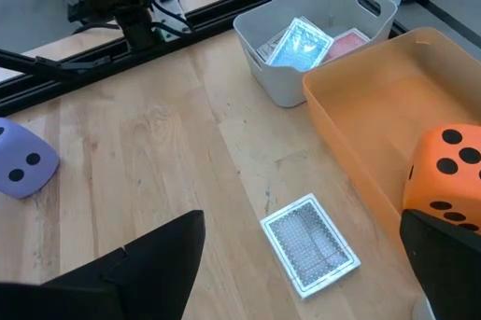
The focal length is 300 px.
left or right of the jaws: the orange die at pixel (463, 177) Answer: Right!
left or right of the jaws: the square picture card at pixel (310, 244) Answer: Right!
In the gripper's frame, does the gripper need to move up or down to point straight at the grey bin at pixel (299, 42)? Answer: For pointing at the grey bin at pixel (299, 42), the required vertical shift in the tool frame is up.
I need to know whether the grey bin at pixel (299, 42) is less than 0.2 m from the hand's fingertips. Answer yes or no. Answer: no
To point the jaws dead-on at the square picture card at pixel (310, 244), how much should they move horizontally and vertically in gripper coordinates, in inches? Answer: Move the gripper 1.1 in right and 4.8 in down.
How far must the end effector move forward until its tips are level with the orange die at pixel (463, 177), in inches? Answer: About 5.3 in along the axis.
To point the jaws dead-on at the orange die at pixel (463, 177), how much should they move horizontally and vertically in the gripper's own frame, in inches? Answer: In the end effector's frame, pointing the fingers straight at the orange die at pixel (463, 177) calls for a shift of 5.8 in right and 1.5 in down.
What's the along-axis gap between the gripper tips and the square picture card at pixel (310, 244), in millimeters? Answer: Close to 162 mm.
